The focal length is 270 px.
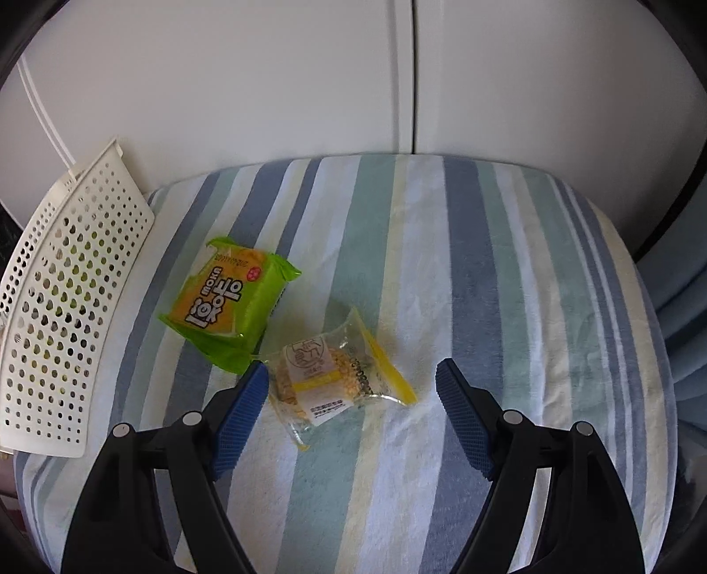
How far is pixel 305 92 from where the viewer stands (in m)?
0.172

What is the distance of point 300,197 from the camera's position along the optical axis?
0.200 meters

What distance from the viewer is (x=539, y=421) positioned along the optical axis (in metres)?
0.108

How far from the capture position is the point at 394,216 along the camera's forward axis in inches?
7.18

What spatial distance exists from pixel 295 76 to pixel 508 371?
24.6 cm

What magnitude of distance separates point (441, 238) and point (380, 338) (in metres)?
0.078

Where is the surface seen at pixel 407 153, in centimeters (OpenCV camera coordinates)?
(5.0, -12.4, 22.0)

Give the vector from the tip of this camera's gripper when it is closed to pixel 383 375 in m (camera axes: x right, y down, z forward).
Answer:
(0.012, -0.001, -0.017)

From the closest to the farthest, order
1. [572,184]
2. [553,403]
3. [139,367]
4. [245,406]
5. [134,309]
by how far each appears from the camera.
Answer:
[245,406] < [553,403] < [139,367] < [134,309] < [572,184]

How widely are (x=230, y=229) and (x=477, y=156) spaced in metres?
0.223

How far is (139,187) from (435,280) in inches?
13.47

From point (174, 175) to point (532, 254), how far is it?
1.134 ft

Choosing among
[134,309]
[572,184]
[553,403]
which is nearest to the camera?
[553,403]

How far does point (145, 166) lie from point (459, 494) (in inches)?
15.39

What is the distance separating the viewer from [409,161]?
0.208 meters

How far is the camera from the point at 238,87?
0.162m

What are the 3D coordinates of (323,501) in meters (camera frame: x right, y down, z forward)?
(-0.014, 0.101, 0.103)

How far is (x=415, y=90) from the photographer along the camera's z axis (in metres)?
0.167

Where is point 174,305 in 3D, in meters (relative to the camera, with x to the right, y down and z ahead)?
(-0.104, 0.008, 0.136)

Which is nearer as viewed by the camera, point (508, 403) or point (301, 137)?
point (508, 403)

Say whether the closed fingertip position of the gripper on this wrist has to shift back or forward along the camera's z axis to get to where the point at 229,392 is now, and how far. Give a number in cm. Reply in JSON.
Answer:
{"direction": "back", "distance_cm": 4.6}

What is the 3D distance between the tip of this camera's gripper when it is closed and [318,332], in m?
0.030

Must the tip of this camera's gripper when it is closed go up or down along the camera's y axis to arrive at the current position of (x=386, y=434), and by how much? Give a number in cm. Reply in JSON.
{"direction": "down", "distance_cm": 3.2}

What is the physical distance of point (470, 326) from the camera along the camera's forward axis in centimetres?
14.0

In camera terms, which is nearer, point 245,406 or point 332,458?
point 245,406

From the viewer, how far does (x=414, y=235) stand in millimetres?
172

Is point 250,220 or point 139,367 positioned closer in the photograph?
point 139,367
